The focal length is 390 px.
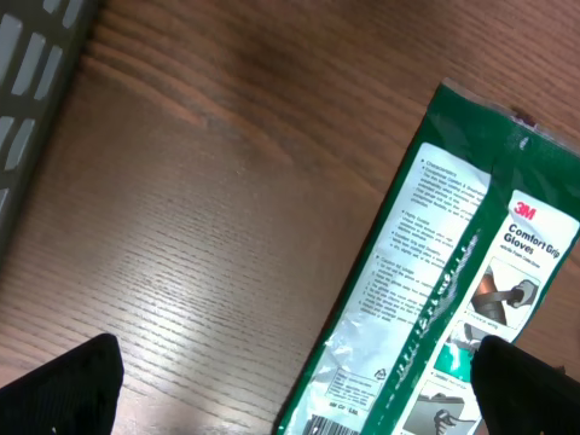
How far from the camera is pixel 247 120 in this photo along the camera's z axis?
0.246 meters

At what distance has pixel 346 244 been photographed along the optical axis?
26.2 centimetres

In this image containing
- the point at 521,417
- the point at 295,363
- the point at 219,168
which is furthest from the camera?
the point at 295,363

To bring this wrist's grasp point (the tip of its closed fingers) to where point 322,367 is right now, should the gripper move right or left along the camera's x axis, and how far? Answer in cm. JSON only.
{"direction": "right", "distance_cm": 2.1}

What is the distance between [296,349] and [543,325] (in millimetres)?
184

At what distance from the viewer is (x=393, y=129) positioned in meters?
0.255

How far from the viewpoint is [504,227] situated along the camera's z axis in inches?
10.02

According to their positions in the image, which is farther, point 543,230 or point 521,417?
point 543,230

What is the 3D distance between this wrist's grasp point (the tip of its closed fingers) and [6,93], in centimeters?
15.4

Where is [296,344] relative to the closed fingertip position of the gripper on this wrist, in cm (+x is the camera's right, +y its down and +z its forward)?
(0.4, 5.3, 17.3)

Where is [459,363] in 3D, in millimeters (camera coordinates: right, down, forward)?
(115, 99, 264)

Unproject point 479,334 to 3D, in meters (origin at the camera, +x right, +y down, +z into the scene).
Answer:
(0.128, 0.079, 0.262)

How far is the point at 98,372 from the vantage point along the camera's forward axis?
0.087m

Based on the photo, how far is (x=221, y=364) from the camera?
0.871 ft

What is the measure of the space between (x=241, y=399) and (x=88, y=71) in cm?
23.2

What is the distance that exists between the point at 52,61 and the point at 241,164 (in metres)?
0.111

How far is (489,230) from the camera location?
0.833ft

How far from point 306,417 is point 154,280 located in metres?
0.137

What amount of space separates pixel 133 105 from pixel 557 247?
0.293 metres

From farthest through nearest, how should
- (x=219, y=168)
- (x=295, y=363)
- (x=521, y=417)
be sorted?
(x=295, y=363)
(x=219, y=168)
(x=521, y=417)

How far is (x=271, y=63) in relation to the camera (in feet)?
0.796

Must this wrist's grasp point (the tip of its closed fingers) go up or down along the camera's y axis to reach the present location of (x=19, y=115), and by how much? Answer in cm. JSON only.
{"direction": "up", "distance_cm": 8.0}

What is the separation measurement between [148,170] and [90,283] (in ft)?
0.267

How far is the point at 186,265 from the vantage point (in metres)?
0.254

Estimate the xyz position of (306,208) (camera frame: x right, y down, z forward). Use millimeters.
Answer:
(11, -6, 256)

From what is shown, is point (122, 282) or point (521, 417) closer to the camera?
point (521, 417)
